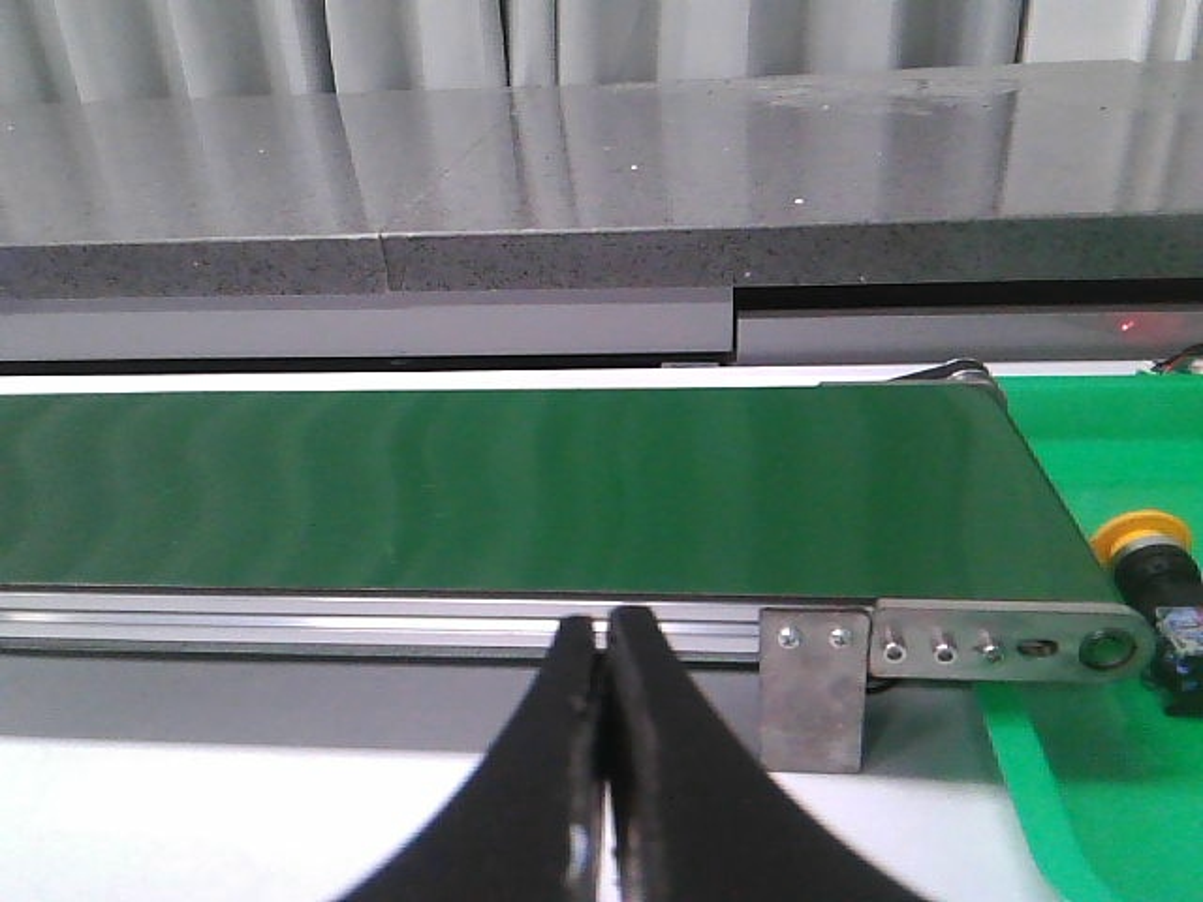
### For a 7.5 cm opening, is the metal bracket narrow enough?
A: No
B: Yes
B

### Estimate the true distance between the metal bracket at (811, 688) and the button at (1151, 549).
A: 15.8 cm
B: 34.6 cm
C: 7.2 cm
A

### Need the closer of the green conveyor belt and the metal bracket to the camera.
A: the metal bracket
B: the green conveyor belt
A

